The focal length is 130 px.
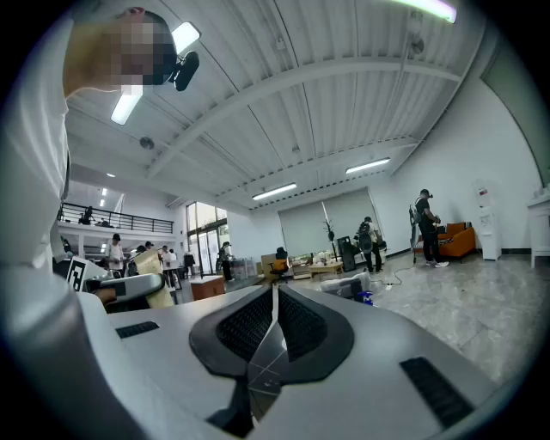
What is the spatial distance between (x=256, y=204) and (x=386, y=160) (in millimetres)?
4148

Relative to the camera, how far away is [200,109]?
117.6cm

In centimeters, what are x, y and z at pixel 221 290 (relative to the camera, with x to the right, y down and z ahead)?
(-121.4, 151.7, 253.4)

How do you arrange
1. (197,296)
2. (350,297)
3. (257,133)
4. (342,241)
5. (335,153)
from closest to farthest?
(350,297)
(257,133)
(197,296)
(335,153)
(342,241)

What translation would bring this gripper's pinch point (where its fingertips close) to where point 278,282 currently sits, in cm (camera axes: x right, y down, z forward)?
(8.4, 198.8, 398.2)

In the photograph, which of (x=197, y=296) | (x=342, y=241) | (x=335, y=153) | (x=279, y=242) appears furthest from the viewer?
(x=279, y=242)

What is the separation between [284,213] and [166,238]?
16.224ft

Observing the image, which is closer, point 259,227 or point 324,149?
point 324,149

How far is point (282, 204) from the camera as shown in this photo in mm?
4752

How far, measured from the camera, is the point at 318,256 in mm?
4146

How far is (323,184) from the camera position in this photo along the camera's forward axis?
4127 mm

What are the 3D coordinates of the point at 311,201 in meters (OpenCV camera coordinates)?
(1.267, -0.710, 4.582)

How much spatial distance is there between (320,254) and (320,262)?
0.475 meters

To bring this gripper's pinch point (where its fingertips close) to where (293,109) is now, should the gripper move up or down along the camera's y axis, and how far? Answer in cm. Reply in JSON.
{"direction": "up", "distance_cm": 160.1}

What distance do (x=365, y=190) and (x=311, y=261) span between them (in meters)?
3.174

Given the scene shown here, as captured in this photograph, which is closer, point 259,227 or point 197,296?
point 197,296

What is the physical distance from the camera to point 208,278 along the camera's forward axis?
2479 millimetres

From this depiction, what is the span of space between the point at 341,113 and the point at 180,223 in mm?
6357

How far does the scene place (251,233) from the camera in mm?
4808

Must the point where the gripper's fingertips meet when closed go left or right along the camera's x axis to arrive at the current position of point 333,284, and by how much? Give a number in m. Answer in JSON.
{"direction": "right", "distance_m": 0.977}

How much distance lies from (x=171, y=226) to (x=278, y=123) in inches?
223.91

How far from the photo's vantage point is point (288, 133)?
6.238 ft

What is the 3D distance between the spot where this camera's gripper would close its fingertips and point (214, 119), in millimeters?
1814

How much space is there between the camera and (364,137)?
2087mm

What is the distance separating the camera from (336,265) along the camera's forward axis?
2.998 metres

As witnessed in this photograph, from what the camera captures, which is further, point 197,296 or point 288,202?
point 288,202

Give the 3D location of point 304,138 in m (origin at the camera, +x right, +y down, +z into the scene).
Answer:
(0.500, -1.468, 2.060)
